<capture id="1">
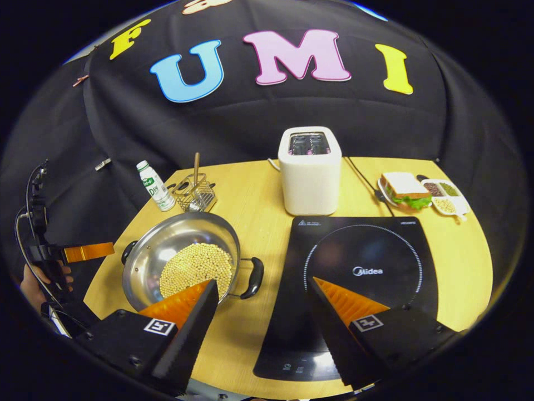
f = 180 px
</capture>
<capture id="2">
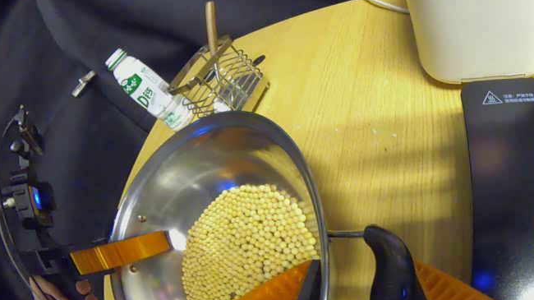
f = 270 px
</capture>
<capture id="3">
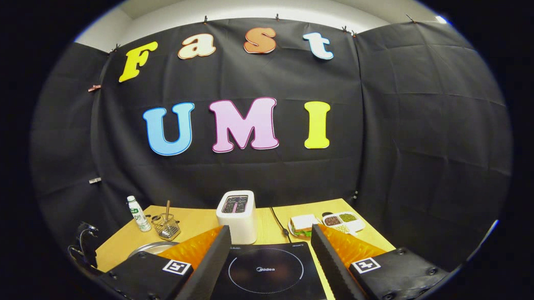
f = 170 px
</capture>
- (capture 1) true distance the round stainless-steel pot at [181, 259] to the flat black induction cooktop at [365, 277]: 36.6 cm
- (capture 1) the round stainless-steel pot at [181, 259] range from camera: 34.9 cm
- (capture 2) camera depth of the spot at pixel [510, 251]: 7.9 cm
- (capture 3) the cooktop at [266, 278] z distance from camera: 29.8 cm
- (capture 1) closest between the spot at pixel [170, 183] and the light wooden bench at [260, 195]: the light wooden bench at [260, 195]
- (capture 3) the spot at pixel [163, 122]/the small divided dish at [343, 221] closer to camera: the small divided dish at [343, 221]
